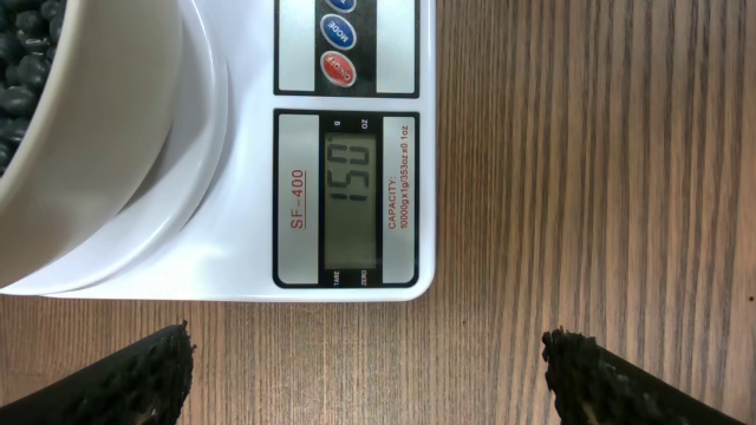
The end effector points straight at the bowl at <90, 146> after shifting 5.8 centimeters to the left and 5.0 centimeters up.
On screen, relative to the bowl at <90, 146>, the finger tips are lower.
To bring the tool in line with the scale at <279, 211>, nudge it left.
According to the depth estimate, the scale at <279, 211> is 14.5 centimeters from the camera.
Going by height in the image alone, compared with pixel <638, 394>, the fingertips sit higher.
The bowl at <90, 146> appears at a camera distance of 7.8 centimeters.
